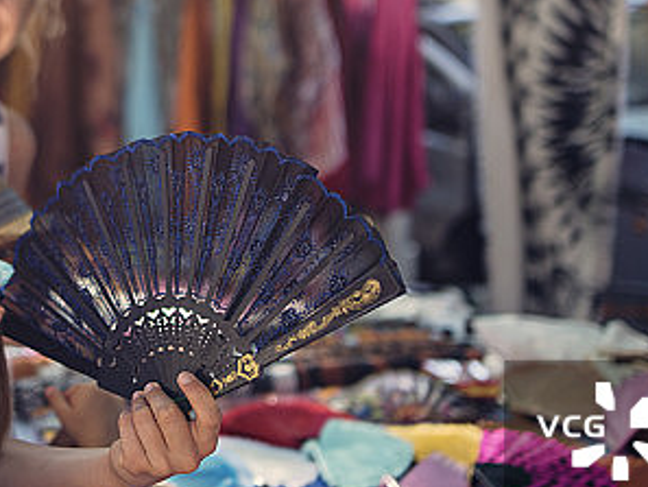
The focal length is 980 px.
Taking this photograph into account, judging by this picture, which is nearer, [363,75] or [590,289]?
[590,289]

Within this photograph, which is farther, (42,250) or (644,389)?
(644,389)

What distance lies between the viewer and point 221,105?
20.5 feet

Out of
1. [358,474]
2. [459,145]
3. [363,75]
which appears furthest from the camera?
[459,145]

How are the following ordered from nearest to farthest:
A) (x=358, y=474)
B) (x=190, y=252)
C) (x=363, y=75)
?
1. (x=190, y=252)
2. (x=358, y=474)
3. (x=363, y=75)

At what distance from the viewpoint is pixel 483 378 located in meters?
3.90

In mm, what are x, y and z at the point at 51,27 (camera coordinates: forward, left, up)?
(5202, 1506, 1201)

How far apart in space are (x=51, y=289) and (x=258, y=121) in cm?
468

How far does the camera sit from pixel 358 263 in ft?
5.42

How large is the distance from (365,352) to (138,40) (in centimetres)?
294

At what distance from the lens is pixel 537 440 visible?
117 inches

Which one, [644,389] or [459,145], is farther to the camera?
[459,145]

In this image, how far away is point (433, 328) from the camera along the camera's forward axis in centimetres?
454

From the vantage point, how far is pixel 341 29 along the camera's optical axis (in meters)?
6.40

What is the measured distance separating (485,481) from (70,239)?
5.14 feet

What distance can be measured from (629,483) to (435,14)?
711 centimetres

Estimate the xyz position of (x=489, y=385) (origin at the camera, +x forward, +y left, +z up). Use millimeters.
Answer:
(3833, -576, -507)

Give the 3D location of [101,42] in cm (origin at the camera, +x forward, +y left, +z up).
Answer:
(595, 139, 126)

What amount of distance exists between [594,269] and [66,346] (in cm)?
416

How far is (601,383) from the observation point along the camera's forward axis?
3.15 meters

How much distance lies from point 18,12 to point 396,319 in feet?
7.99

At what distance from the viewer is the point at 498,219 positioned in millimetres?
5773

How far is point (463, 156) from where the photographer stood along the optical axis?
26.1 ft
